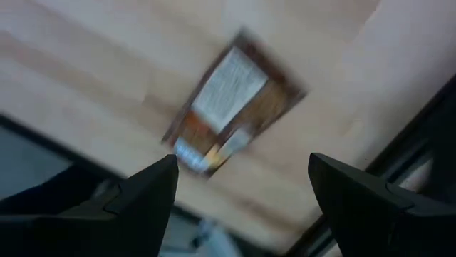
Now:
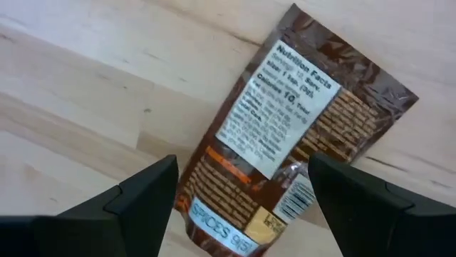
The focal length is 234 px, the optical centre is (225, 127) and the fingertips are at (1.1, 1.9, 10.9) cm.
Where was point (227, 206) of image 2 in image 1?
[196, 143]
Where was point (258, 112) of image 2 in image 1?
[217, 91]
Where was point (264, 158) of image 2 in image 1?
[220, 118]
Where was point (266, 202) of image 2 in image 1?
[219, 141]
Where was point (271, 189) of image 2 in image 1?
[222, 135]
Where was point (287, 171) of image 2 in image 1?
[230, 128]
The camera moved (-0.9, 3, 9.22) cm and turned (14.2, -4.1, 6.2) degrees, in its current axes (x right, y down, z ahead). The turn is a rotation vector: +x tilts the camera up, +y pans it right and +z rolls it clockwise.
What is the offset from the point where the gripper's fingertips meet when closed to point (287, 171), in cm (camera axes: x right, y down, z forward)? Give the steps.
Same point in image 1: (230, 128)
Lens distortion: small
With the camera's turn undone = (230, 128) rotated by (-14.2, 4.1, -6.2) degrees = (251, 186)
Disparity in x = 251 - 287 = -36 px
Pixels from centre = 251 - 225 = 26 px
Depth = (focal length * move right - pixels from centre * move ahead) / disparity = (234 * (-0.9) - 26 * 9.22) / (-36) = (-210.6 - 239.72) / (-36) = -450.32 / (-36) = 12.5 cm
Right of the camera = (x - centre x) * depth / focal length = (287 - 225) * 12.5 / 234 = 3.3 cm
Down from the camera = (y - centre y) * depth / focal length = (171 - 127) * 12.5 / 234 = 2.4 cm
Offset = (right, down, depth) - fingertips = (3.3, 2.4, 12.5) - (1.1, 1.9, 10.9) = (2.2, 0.5, 1.6) cm
Between the fingers? maybe
